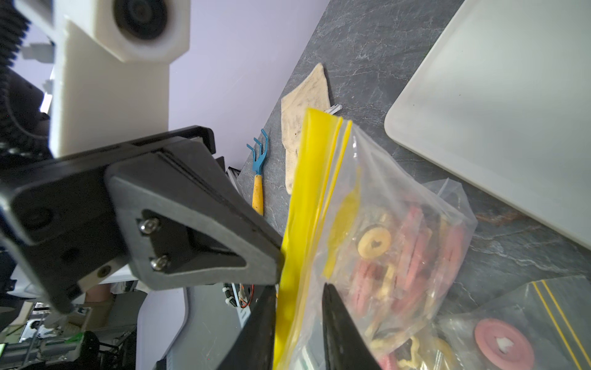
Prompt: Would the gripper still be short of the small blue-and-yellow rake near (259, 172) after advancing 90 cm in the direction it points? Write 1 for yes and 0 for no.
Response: 0

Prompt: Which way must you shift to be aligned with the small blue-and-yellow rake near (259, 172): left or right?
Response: left

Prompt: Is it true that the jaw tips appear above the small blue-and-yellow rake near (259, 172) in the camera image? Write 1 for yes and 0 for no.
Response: 0

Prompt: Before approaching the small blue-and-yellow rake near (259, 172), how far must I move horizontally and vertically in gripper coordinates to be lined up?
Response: left by 9.5 cm, down by 12.3 cm

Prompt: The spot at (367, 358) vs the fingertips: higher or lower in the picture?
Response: lower

